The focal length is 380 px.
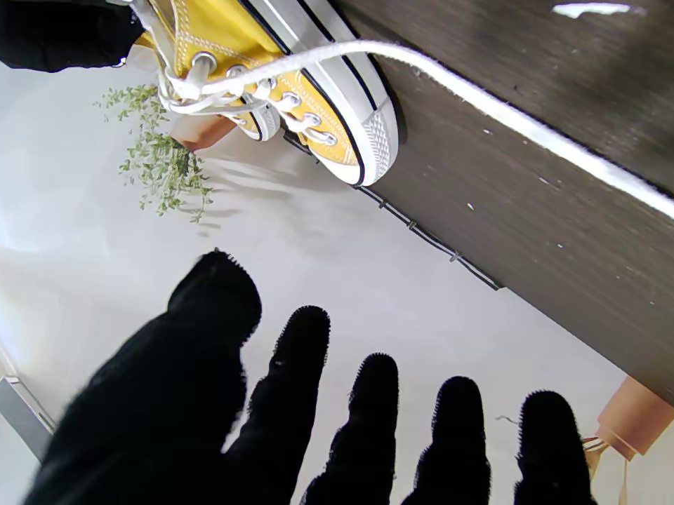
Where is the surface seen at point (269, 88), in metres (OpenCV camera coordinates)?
(-0.035, -0.084, 0.202)

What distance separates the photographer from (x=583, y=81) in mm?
135

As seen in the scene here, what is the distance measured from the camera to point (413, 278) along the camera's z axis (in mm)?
497

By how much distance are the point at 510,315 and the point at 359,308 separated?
0.187 meters

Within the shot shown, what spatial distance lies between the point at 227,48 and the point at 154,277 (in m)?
0.443

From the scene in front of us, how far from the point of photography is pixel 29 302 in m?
0.547

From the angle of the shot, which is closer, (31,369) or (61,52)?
(61,52)

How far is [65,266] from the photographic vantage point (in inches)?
21.77

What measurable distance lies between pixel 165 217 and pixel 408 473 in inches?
18.61

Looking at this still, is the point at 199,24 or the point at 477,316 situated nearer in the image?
the point at 199,24

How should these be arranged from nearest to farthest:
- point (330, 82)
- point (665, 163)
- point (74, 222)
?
point (665, 163) → point (330, 82) → point (74, 222)

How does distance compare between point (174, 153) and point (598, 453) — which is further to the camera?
point (174, 153)

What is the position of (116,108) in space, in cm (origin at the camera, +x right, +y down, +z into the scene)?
(-34.7, -22.6, 61.4)

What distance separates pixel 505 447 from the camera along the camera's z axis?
1.422 ft

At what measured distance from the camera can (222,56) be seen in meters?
0.173

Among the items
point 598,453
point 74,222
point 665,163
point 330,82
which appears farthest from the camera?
point 74,222

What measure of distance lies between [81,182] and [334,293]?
42.1cm

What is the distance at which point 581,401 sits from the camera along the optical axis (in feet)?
1.409

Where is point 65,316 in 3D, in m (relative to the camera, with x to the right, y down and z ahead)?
(-0.385, 0.092, 0.539)

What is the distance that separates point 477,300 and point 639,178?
0.342 meters

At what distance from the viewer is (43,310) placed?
0.543 metres

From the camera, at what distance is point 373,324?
48.8cm

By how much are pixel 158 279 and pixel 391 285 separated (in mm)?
325
